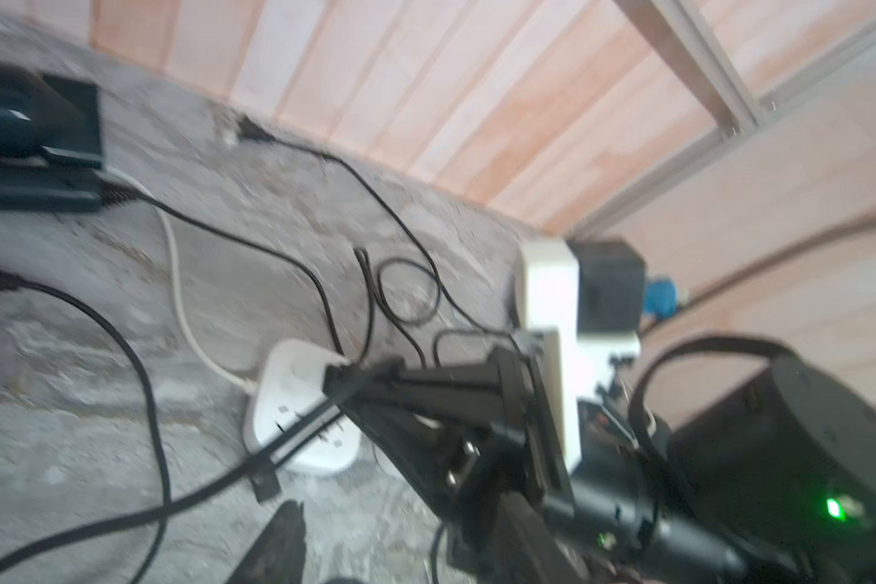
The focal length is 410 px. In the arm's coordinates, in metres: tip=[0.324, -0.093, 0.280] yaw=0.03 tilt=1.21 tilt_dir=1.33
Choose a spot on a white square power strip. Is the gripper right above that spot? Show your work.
White square power strip: at (288, 393)
Where the gripper would land: (170, 580)
Error right in the image: about 0.048 m
Error up in the image: about 0.121 m
Image right, in the arm's axes = (cos(yaw), sin(yaw)) = (cos(0.03), sin(0.03)) = (1.000, 0.030)
Image up, in the arm's axes = (-sin(yaw), cos(yaw)) = (-0.030, 1.000)
Move = error right * image right + error up * image up = 0.048 * (1.000, 0.030) + 0.121 * (-0.030, 1.000) = (0.044, 0.122) m
Target = tip + move = (0.324, -0.093) + (0.044, 0.122) = (0.368, 0.029) m
Distance to move = sqrt(0.044^2 + 0.122^2) = 0.130 m
Lined up (within 0.02 m)? 0.130 >= 0.02, so no
